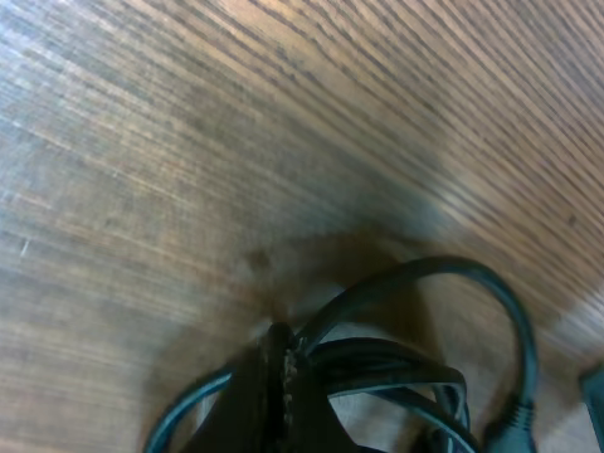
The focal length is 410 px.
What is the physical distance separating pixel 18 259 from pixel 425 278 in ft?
0.386

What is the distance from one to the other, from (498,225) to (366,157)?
5.7 cm

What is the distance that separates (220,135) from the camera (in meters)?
0.096

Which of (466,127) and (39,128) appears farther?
(466,127)

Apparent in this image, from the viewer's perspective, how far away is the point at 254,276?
4.57 inches

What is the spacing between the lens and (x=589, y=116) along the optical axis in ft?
0.428

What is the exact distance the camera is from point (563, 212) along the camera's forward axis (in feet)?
0.475

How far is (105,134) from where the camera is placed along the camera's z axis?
88 millimetres

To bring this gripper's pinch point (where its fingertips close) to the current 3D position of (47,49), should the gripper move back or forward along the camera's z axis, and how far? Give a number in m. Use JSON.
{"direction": "back", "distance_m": 0.017}

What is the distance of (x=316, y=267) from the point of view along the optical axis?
12.1cm

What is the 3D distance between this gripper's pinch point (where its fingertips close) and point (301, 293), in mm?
33

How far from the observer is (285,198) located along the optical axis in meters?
0.109

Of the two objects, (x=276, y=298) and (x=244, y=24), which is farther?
(x=276, y=298)

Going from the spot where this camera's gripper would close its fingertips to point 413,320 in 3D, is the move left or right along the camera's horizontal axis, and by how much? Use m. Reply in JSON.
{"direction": "right", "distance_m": 0.045}

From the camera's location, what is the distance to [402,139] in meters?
0.112

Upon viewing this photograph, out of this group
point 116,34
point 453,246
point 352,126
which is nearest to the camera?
point 116,34

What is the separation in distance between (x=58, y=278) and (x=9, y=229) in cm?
1.6

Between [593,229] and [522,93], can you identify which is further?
[593,229]

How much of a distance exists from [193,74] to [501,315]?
0.456ft

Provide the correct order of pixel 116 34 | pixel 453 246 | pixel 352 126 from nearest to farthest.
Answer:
pixel 116 34 < pixel 352 126 < pixel 453 246

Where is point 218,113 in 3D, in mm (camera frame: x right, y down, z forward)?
(-20, -26, 94)

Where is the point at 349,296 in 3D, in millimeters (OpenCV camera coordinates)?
(14, 22, 128)

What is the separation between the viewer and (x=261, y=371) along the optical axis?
0.081 meters

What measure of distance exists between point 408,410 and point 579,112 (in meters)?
0.124

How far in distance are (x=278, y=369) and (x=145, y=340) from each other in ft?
0.156

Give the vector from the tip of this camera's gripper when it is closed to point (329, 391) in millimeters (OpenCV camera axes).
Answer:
(15, 18, 33)

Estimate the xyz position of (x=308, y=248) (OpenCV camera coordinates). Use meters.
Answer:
(0.002, 0.006, 0.118)
